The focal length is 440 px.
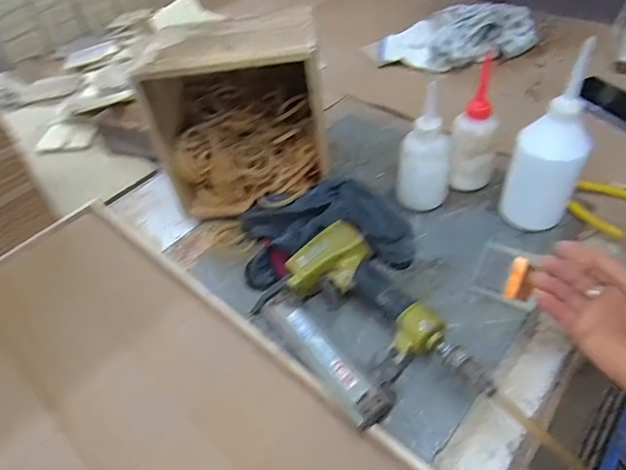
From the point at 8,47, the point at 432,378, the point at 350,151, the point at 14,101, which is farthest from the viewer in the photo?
the point at 8,47

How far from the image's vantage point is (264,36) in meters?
0.491

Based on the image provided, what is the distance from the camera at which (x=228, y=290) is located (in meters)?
0.525

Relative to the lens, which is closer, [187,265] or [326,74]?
[187,265]

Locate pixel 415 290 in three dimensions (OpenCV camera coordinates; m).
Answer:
(0.116, 0.062, 0.498)

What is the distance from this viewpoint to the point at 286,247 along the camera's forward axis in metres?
0.528

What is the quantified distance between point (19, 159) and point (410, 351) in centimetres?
50.5

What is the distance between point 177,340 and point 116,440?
105mm

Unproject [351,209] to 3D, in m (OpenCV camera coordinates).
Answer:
(0.046, -0.031, 0.526)

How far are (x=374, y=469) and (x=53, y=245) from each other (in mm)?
469

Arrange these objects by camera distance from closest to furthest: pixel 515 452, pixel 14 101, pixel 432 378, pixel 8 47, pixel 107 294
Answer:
pixel 515 452, pixel 432 378, pixel 107 294, pixel 14 101, pixel 8 47

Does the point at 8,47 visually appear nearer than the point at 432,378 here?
No

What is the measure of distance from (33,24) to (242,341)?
980 millimetres

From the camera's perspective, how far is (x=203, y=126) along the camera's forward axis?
0.563 meters

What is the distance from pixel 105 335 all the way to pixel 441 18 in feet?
2.531

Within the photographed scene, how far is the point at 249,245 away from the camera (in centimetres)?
55.9

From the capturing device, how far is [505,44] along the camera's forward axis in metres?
0.822

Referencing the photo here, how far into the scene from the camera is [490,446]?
388 mm

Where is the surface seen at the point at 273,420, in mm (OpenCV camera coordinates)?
(-35, 167, 396)

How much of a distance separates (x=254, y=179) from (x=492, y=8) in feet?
1.839

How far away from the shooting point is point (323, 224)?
53.3 centimetres

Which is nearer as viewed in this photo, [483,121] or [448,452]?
[448,452]

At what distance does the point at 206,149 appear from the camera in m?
0.561
